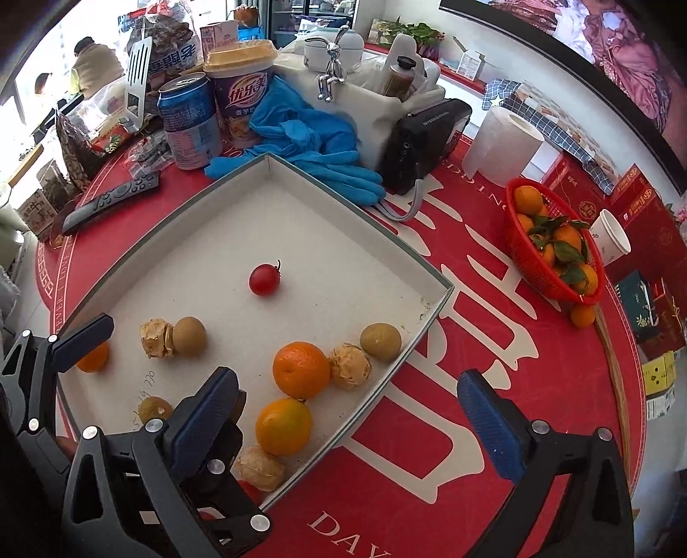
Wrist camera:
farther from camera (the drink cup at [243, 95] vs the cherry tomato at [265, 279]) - the drink cup
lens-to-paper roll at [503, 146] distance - 24.8cm
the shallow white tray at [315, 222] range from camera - 22.5cm
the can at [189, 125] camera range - 19.3cm
